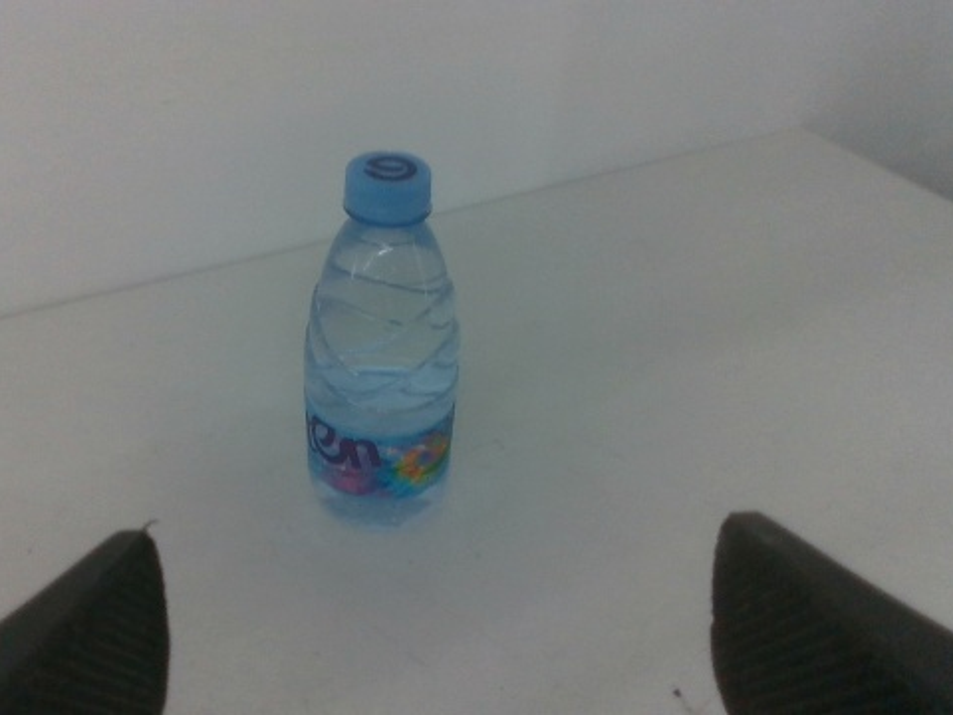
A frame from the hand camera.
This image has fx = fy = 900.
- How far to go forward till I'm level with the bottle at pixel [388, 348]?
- 21.1 cm forward.
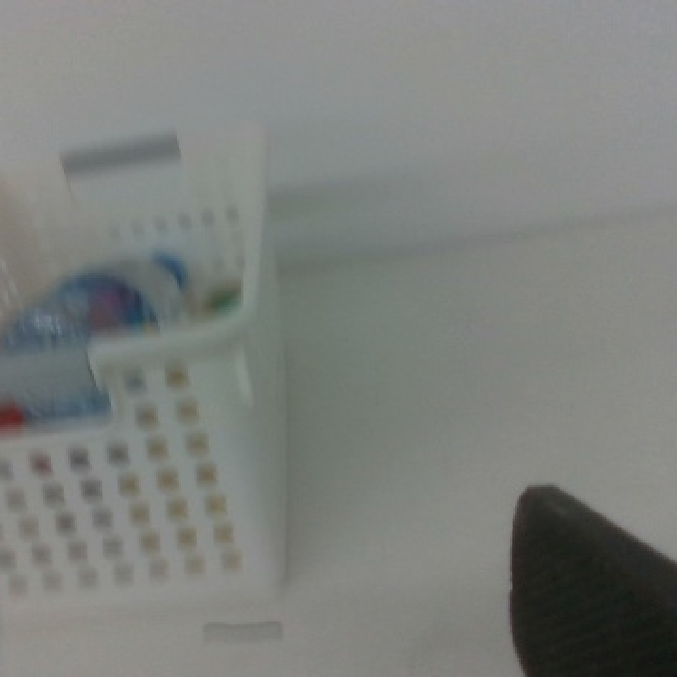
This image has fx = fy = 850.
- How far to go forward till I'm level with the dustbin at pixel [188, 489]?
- 17.8 cm forward.
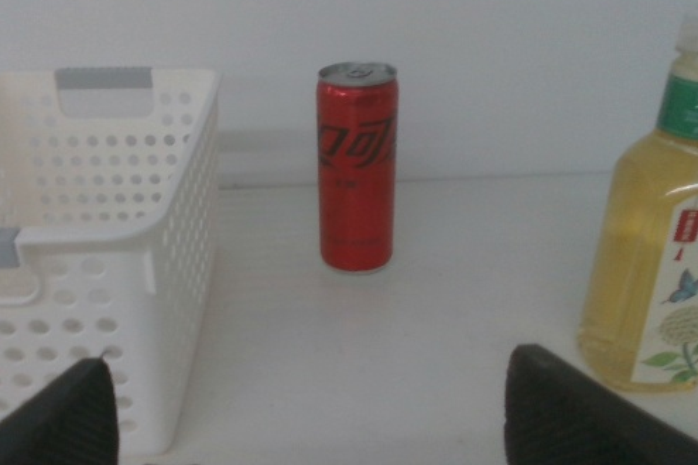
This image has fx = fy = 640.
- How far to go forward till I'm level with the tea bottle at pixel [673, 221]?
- 18.6 cm forward.
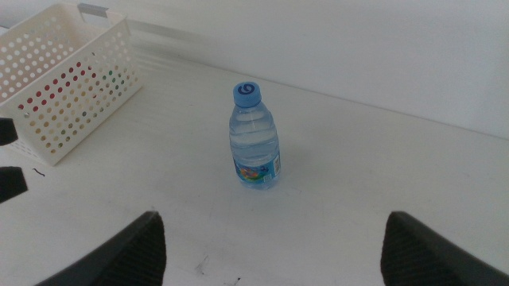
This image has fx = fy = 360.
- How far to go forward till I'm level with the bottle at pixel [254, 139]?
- 30.8 cm forward.
